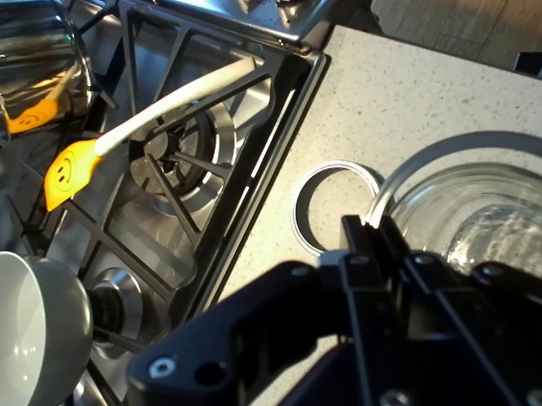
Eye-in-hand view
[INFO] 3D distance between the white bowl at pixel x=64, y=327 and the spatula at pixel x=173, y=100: 25.0 centimetres
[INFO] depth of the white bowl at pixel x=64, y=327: 41.5 centimetres
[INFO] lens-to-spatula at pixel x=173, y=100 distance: 42.9 centimetres
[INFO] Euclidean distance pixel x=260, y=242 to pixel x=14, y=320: 32.4 centimetres
